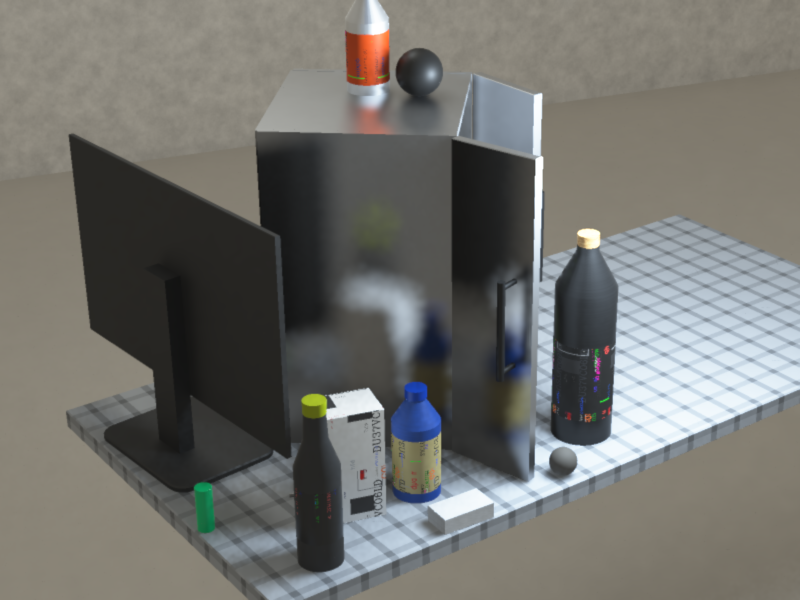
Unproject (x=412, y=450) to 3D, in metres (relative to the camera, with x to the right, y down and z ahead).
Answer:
(0.017, 0.199, 2.061)

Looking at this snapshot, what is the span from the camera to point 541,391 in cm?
237.3

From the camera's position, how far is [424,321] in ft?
7.014

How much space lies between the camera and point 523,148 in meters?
2.218

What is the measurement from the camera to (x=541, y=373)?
2.425 metres

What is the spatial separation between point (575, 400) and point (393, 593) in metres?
1.078

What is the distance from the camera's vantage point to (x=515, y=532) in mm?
3330

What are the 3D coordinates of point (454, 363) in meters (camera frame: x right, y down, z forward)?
(0.075, 0.088, 2.149)

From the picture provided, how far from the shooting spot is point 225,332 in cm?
205.4

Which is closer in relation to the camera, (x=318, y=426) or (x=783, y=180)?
(x=318, y=426)

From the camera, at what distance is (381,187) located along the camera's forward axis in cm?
206.0

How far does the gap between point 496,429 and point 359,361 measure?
8.41 inches

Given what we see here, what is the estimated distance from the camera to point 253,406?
205.3 centimetres

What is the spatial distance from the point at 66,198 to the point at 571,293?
329.1 centimetres

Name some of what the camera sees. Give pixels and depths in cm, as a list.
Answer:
- ball [419,72]: 212.7 cm
- monitor [185,319]: 213.0 cm

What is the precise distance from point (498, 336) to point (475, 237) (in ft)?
0.438

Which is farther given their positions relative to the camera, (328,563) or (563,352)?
(563,352)
